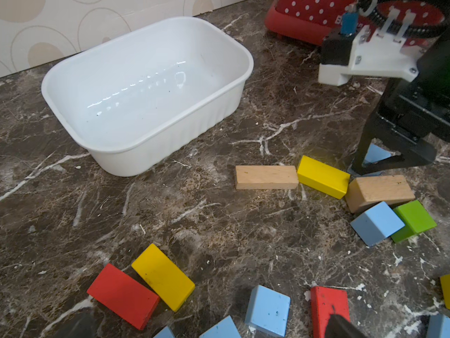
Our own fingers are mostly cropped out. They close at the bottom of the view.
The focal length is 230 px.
In the wrist camera image, pointing straight at the white tub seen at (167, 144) requires the gripper to move up.
For alignment with the tan bars, the direction of travel is right.
The white tub lies to the gripper's left.
